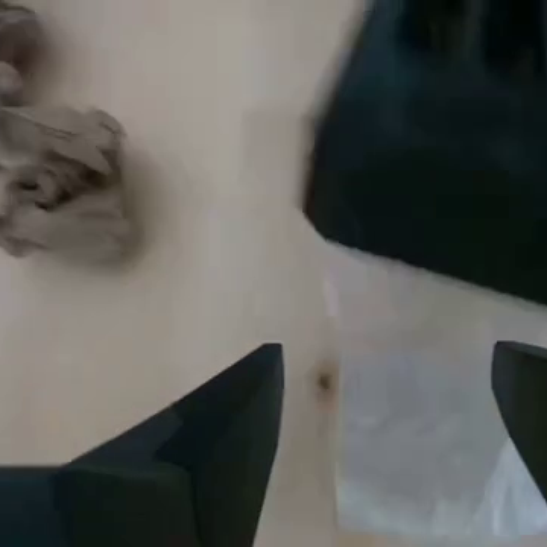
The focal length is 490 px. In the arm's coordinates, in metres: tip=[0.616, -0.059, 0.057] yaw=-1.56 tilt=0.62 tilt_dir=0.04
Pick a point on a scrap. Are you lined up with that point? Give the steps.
Scrap: at (415, 426)
Going straight down, the gripper lands at: (374, 376)
Offset right in the image ≈ 0.013 m
Offset up in the image ≈ -0.016 m
Image right, in the arm's axes = (cos(yaw), sin(yaw)) = (cos(-1.56), sin(-1.56)) = (0.011, -1.000)
Image up, in the arm's axes = (-sin(yaw), cos(yaw)) = (1.000, 0.011)
Move = offset right * image right + offset up * image up = 0.013 * (0.011, -1.000) + (-0.016) * (1.000, 0.011) = (-0.016, -0.013) m
Goal = tip + move = (0.616, -0.059) + (-0.016, -0.013) = (0.600, -0.072) m
Distance to move = sqrt((-0.016)^2 + (-0.013)^2) = 0.021 m
Lined up (within 0.02 m)? 0.021 >= 0.02, so no
